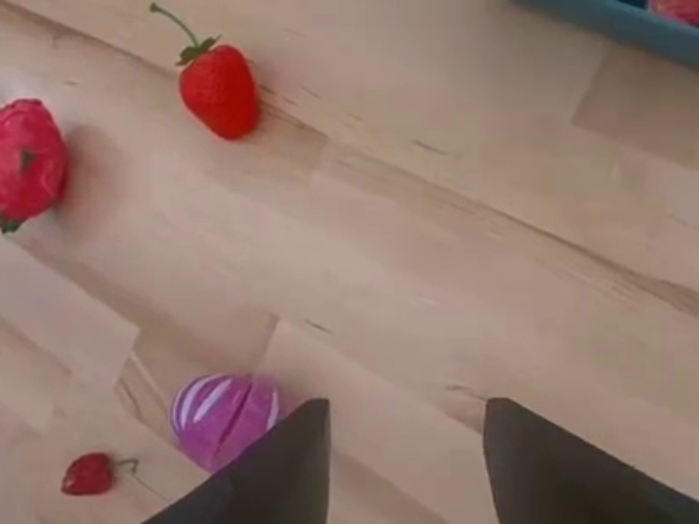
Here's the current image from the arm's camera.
(1) How far forward along the tool axis does the red fruit at (14, 158) sit relative to the gripper's fingertips (inches)?
Solution: about 8.9 inches
(2) Measure the sideways offset of the small cherry from the jaws. (in inches)
Solution: left: 6.3 inches
(3) Am I supposed to move up or down in my camera frame to point at the small cherry?
Solution: down
(4) From where the fingers are now, what move reaches the strawberry? Give all three directions. (in inches)
Solution: left: 3.1 inches; up: 2.5 inches; forward: 8.0 inches
(5) What's the sideways correction so the jaws line up with the purple-striped fruit at (223, 417) (inches)?
Solution: left: 2.8 inches
(6) Aligning with the red fruit at (14, 158). Lateral correction? Vertical correction (inches)?
Solution: left: 8.0 inches; up: 1.2 inches
(7) How far forward until the jaws are level with the small cherry (inches)?
Solution: about 6.6 inches
